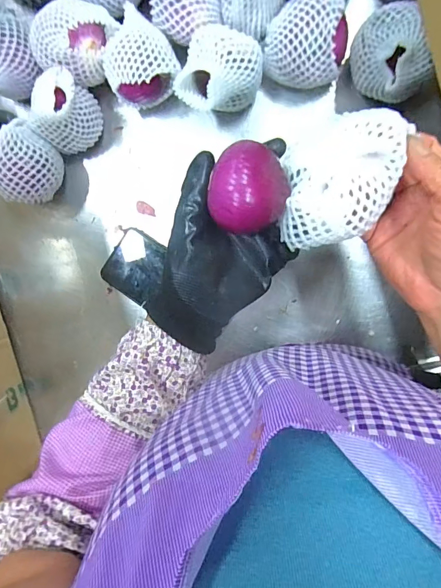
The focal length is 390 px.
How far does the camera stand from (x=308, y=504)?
7.24 inches

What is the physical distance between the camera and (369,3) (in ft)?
1.45

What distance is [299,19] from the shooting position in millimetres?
394

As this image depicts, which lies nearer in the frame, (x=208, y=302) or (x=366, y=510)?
(x=366, y=510)

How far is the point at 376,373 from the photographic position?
31.0 cm

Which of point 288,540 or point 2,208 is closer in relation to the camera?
point 288,540

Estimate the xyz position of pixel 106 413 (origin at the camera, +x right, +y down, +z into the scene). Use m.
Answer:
(-0.092, 0.096, 0.316)

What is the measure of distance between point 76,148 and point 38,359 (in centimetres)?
28.5

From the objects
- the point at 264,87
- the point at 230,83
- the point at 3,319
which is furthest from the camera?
the point at 3,319

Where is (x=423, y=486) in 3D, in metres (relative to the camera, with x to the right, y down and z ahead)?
(0.094, 0.089, 0.181)

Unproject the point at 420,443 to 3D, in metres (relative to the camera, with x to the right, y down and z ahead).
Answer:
(0.104, 0.078, 0.205)

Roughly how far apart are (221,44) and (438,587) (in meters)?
0.45

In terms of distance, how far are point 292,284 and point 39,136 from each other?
339mm

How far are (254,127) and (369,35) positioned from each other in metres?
0.15

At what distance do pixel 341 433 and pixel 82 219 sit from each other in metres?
0.42

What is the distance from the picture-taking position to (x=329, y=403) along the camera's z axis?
25.2cm

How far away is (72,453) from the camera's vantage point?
0.31 m

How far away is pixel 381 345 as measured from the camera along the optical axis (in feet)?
1.58

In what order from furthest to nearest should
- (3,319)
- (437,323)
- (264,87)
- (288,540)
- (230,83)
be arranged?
(3,319) > (264,87) > (230,83) > (437,323) > (288,540)

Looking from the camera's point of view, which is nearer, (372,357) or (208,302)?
(208,302)

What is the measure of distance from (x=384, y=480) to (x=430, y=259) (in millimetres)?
154

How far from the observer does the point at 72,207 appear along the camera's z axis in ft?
1.67

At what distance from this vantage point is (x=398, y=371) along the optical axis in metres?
0.41
